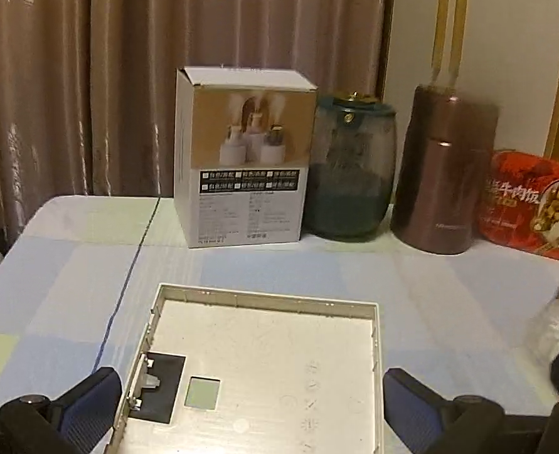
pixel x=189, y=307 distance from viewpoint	0.18 m
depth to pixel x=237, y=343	0.17 m
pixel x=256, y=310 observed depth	0.18 m
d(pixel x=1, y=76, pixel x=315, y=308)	1.45 m
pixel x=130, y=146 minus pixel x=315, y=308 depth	1.17 m
